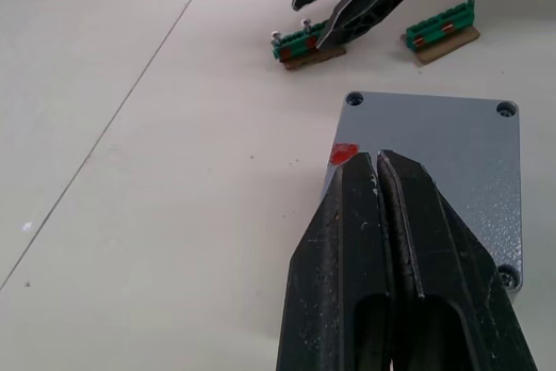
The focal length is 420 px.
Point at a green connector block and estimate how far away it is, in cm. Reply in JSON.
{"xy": [434, 30], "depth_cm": 26.2}
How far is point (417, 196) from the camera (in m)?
0.073
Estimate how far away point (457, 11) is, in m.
0.266
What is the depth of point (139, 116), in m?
0.278
